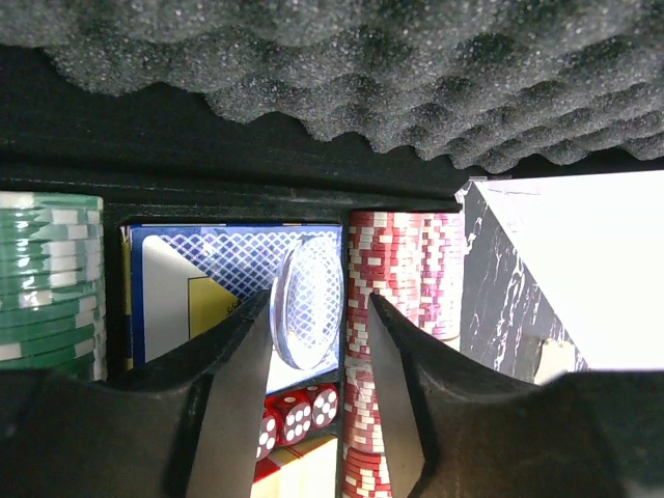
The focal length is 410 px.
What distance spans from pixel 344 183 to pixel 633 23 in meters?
0.100

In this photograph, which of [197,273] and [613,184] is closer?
[197,273]

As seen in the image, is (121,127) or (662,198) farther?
(662,198)

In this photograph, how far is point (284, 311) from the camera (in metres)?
0.151

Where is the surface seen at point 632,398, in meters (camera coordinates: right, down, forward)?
(0.025, 0.012, 0.033)

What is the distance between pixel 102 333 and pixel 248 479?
0.053 meters

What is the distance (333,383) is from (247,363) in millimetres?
95

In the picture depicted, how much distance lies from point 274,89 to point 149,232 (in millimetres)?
54

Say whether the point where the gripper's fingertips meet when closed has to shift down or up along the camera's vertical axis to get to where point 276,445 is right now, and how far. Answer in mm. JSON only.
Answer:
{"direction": "down", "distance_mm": 59}

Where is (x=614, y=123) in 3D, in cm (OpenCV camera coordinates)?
(10.5, -4.6, 14.5)

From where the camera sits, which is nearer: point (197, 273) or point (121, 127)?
point (121, 127)

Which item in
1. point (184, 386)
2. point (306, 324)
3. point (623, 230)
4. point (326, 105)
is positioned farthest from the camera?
point (623, 230)

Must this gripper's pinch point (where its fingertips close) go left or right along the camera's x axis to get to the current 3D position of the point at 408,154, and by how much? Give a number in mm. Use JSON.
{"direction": "right", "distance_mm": 39}

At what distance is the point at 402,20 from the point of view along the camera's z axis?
0.224ft

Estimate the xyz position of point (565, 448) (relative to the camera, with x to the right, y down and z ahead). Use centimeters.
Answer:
(2.0, 1.7, 3.4)

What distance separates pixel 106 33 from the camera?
3.19 inches

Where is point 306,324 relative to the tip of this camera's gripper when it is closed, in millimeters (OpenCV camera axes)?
(-5, 10, 11)

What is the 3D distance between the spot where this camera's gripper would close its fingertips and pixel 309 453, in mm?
72

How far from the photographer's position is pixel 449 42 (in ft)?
0.237

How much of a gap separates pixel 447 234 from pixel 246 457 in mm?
150

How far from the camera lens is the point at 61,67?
0.084 metres

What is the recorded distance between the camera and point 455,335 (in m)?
0.221

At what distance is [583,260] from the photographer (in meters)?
0.397

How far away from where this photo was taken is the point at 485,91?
112 mm

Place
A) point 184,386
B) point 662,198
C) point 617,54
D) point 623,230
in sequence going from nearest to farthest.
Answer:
point 184,386 → point 617,54 → point 662,198 → point 623,230

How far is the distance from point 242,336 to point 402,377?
0.040 meters

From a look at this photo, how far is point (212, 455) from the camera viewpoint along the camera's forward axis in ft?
0.230
